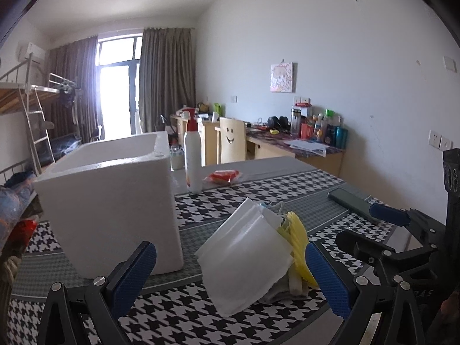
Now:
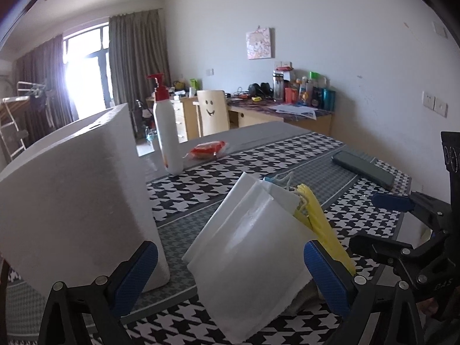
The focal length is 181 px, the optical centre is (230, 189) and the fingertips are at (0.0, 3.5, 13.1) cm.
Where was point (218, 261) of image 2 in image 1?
[219, 259]
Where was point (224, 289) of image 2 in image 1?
[222, 276]
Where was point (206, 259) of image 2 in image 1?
[211, 257]
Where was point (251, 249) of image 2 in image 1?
[244, 249]
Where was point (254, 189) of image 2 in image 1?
[252, 210]
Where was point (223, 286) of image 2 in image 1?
[222, 273]
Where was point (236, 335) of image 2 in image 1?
[225, 311]
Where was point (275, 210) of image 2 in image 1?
[264, 225]
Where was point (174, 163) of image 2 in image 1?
[194, 184]
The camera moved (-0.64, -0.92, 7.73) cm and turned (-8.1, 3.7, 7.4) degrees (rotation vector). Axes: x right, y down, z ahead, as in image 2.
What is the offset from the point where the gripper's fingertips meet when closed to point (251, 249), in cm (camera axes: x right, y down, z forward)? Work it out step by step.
Match in image 1: (244, 249)
Lens distortion: small
Without the rotation = (244, 249) rotated by (8.1, -3.7, -7.4) degrees = (238, 220)
Shift in y = 220 − 249 = -29 px
Pixels from centre = 220 − 189 = 31 px
Depth = (focal length × move down − pixels from centre × move ahead) ÷ shift = (181 × (-0.92) − 31 × 7.73) ÷ (-29) = (-166.52 − 239.63) ÷ (-29) = -406.15 ÷ (-29) = 14.0 cm
Right of the camera ≈ 1.8 cm
Down from the camera ≈ 4.8 cm
From the fingertips = (right, down, depth) − fingertips = (1.8, 4.8, 14.0) − (0.0, 3.5, 13.1) = (1.8, 1.3, 0.9) cm
Between the fingers? maybe
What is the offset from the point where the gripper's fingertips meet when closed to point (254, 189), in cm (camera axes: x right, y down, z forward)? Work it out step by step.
Match in image 1: (252, 210)
Lens distortion: small
Without the rotation = (252, 210) rotated by (8.1, -3.7, -7.4) degrees = (241, 182)
Shift in x = 241 − 254 = -13 px
Pixels from centre = 241 − 230 = 11 px
Depth = (focal length × move right − pixels from centre × move ahead) ÷ shift = (181 × (-0.64) − 11 × 7.73) ÷ (-13) = (-115.84 − 85.03) ÷ (-13) = -200.87 ÷ (-13) = 15.5 cm
Right of the camera = (x − centre x) × depth ÷ focal length = (254 − 230) × 15.5 ÷ 181 = 2.1 cm
Down from the camera = (y − centre y) × depth ÷ focal length = (189 − 189) × 15.5 ÷ 181 = 0.0 cm
From the fingertips = (right, down, depth) − fingertips = (2.1, 0.0, 15.5) − (0.0, 3.5, 13.1) = (2.1, -3.5, 2.4) cm
Between the fingers? no
